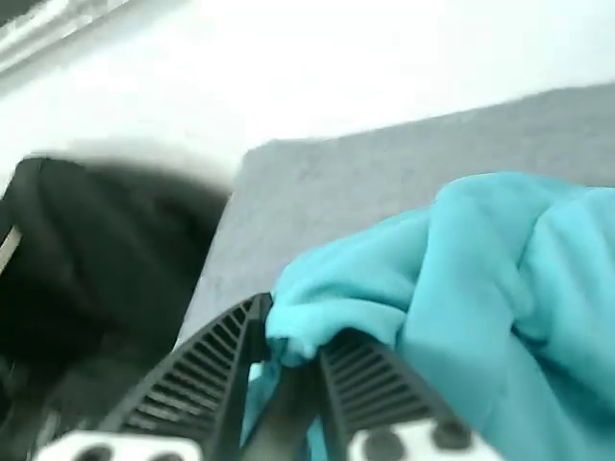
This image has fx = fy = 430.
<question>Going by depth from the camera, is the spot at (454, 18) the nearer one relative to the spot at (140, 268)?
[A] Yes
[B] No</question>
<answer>A</answer>
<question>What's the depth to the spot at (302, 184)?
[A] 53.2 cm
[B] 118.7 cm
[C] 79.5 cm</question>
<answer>A</answer>
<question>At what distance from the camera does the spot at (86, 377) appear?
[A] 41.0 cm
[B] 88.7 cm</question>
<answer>B</answer>
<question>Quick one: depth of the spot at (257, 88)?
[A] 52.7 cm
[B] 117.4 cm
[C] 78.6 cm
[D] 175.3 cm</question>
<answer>A</answer>
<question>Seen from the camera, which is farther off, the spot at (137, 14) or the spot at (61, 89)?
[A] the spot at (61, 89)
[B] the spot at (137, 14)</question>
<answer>A</answer>
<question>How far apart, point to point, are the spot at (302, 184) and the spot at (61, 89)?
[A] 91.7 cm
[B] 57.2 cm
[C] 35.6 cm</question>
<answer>C</answer>
